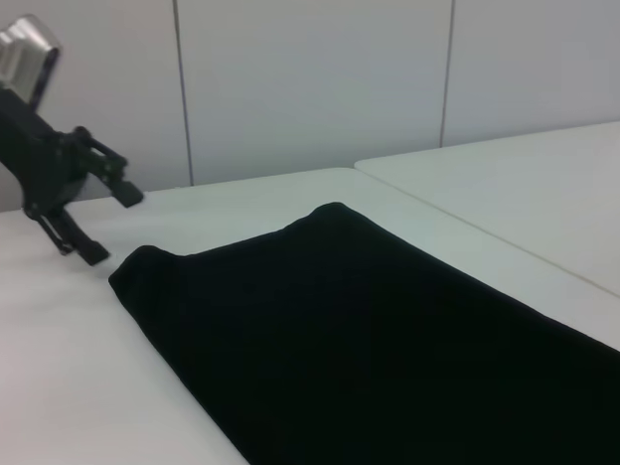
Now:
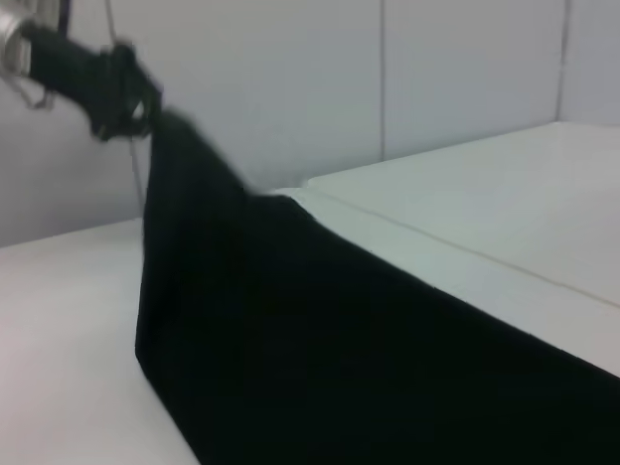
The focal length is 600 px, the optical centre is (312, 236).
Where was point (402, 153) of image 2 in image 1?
[461, 141]
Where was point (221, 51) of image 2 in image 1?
[283, 19]
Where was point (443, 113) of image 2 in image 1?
[509, 102]
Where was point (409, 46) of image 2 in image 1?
[481, 28]
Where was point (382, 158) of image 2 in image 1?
[440, 144]
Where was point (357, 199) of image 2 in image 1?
[410, 186]
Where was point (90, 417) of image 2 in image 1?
[119, 394]
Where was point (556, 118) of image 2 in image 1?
out of view
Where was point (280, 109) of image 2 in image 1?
[339, 85]
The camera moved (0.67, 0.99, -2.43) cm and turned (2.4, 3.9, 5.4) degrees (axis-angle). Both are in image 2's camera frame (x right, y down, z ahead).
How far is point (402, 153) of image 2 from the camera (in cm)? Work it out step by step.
In image 1: (461, 141)
Lens distortion: small
With the camera's turn undone = (461, 141) rotated by (-2.4, -3.9, -5.4) degrees = (409, 156)
Disparity in x = 409 − 402 = 7 px, too small to triangulate
Depth by eye ≈ 102.6 cm
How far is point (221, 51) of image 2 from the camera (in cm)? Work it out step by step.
In image 1: (283, 19)
Lens distortion: small
With the camera's turn undone = (283, 19) rotated by (-2.4, -3.9, -5.4) degrees = (224, 51)
Disparity in x = 224 − 221 = 3 px, too small to triangulate
Depth by eye ≈ 83.2 cm
